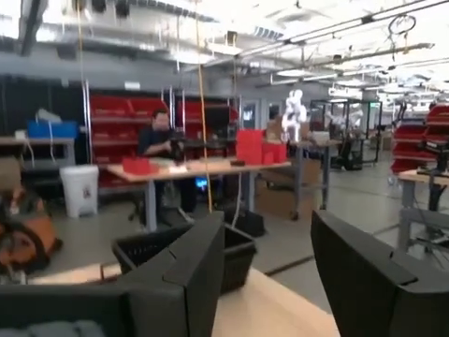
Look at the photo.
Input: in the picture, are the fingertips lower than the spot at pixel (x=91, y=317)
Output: No.
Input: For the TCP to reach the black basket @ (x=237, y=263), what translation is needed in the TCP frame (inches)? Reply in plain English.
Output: To get to the black basket @ (x=237, y=263): 0.5 in to the left, 7.2 in down and 8.4 in forward.
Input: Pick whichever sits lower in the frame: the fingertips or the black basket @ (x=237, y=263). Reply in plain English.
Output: The black basket @ (x=237, y=263) is lower in the frame.
